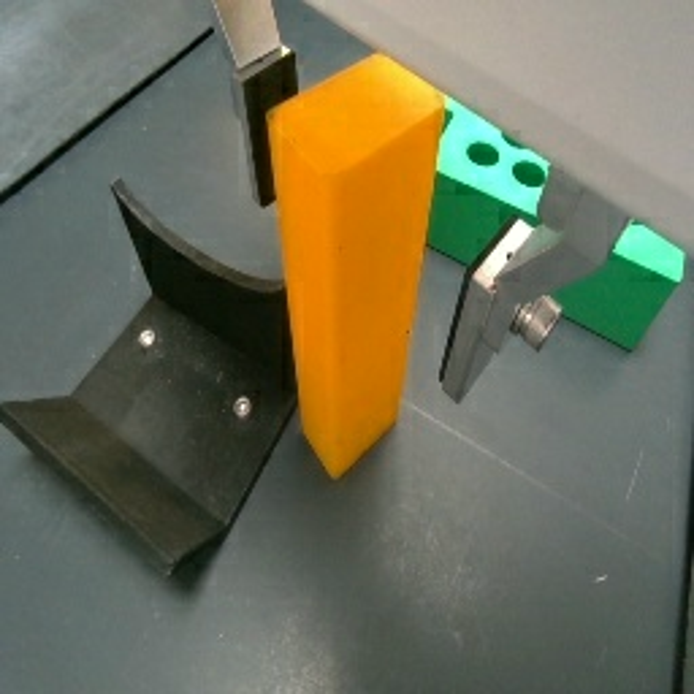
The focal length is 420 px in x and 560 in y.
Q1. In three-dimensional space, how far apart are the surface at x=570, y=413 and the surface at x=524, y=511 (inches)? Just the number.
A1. 2.4

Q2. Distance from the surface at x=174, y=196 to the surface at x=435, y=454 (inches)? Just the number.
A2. 10.1

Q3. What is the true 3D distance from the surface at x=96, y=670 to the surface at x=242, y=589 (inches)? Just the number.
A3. 2.7

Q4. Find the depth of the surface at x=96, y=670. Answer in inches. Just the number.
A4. 7.6

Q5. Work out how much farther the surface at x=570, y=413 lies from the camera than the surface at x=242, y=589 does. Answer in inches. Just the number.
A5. 1.7

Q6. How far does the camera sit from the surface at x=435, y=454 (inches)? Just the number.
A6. 9.5

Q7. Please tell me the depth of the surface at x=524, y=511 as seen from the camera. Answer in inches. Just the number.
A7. 8.9

